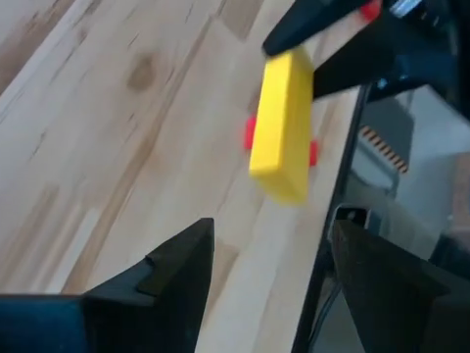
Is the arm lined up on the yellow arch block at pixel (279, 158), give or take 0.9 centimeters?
no
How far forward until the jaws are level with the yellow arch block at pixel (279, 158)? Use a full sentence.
The forward distance from the fingertips along the approach axis to the yellow arch block at pixel (279, 158) is 1.0 inches.
